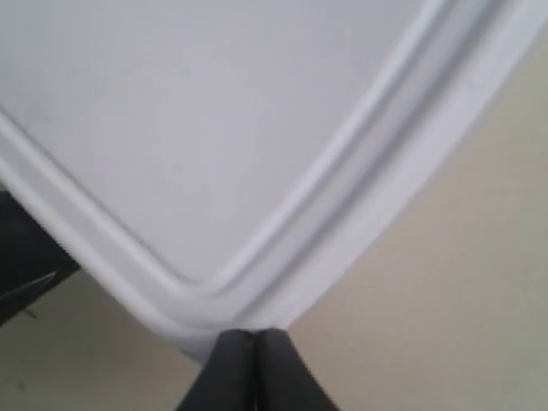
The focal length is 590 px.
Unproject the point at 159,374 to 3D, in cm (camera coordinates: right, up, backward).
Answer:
(-4.3, -6.3, -22.2)

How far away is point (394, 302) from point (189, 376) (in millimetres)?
83

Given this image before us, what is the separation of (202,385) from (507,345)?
104mm

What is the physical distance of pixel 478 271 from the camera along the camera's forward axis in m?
0.17

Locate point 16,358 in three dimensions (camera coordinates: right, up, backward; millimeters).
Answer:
(-113, -67, -257)

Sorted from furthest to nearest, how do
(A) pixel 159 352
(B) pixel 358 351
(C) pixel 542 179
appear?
(A) pixel 159 352, (B) pixel 358 351, (C) pixel 542 179

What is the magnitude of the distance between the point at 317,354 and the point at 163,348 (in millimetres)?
63

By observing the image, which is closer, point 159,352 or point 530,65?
point 530,65

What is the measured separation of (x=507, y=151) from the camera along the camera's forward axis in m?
0.16

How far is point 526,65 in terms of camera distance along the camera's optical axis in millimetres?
159

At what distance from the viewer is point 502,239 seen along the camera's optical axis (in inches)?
6.46

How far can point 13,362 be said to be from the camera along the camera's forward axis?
258 mm

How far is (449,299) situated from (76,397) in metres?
0.16

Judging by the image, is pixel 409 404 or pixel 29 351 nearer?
pixel 409 404

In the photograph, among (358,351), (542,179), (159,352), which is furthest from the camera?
(159,352)

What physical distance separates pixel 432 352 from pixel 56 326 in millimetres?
154

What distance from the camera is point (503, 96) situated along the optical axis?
0.530 feet

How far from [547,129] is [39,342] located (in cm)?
20.8

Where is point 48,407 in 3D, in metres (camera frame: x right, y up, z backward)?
(-0.095, -0.086, -0.249)

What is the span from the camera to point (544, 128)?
0.16 meters

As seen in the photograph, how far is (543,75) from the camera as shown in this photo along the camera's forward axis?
158 mm

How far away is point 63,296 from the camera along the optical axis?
0.24 meters

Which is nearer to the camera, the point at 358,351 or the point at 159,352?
the point at 358,351
